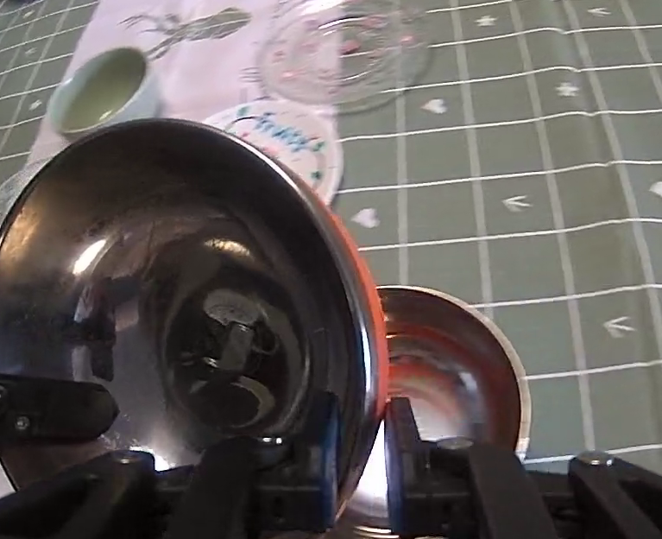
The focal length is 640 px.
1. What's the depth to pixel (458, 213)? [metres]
0.416 metres
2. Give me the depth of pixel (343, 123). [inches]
19.0 inches
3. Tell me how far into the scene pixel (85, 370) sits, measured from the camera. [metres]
0.186 metres
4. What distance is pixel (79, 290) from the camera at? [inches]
7.2 inches
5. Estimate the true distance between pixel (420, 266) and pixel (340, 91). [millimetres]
176 millimetres
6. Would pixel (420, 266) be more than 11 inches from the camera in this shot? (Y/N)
Y
